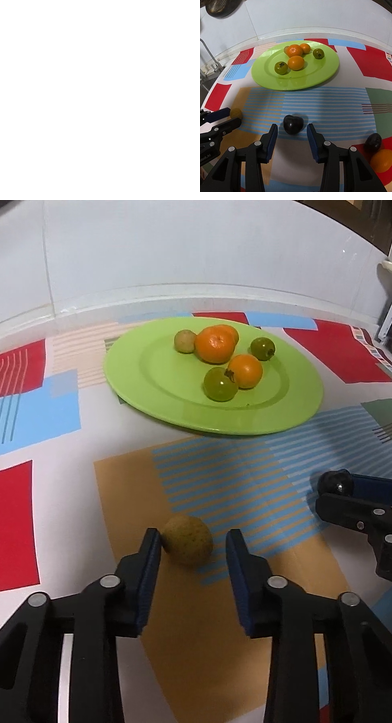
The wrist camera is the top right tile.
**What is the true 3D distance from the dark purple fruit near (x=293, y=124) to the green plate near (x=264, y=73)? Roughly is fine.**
approx. 0.14m

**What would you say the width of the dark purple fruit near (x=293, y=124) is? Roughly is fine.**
approx. 0.03m

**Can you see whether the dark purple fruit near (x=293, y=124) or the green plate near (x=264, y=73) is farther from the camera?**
the green plate

